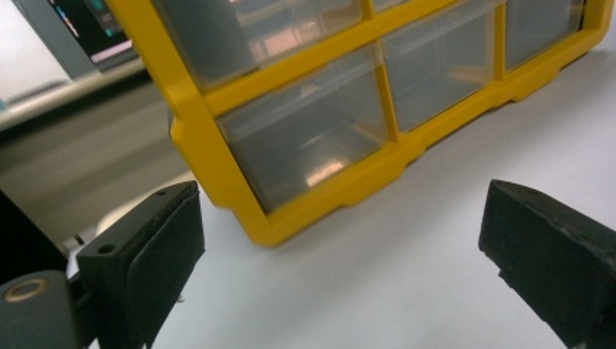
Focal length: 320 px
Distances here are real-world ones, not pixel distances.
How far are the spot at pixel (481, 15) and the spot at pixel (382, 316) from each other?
23.6 cm.
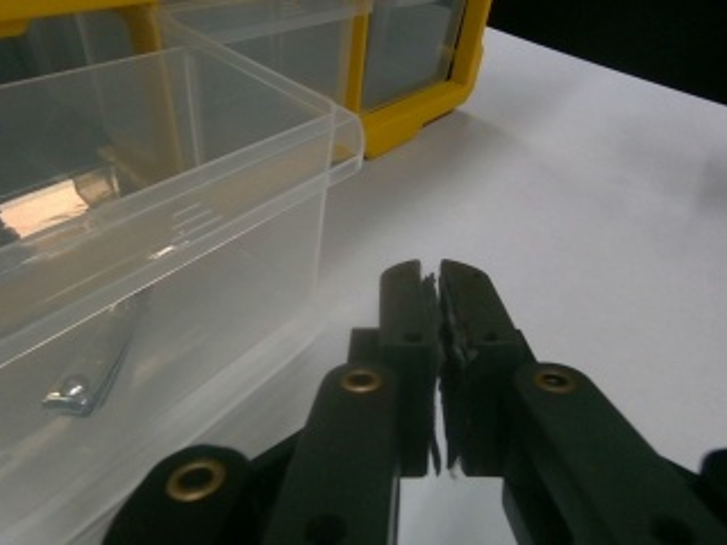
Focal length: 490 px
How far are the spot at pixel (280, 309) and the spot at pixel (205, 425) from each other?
4.8 cm.
